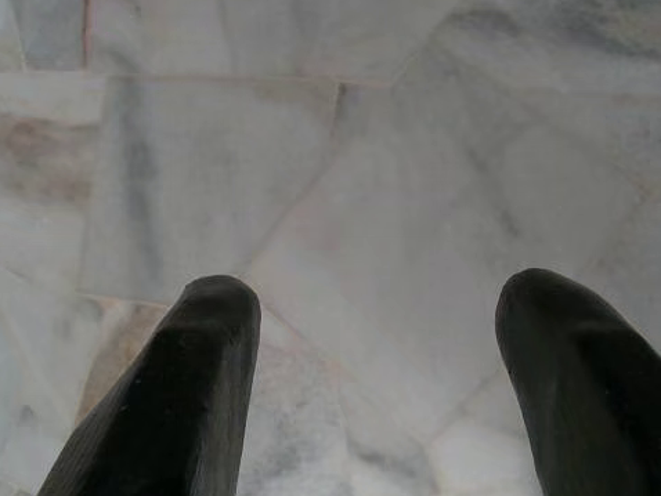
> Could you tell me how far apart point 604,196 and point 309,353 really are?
388 mm.
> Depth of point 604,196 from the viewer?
626 mm.
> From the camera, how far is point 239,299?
90 mm.
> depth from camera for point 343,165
706 mm.
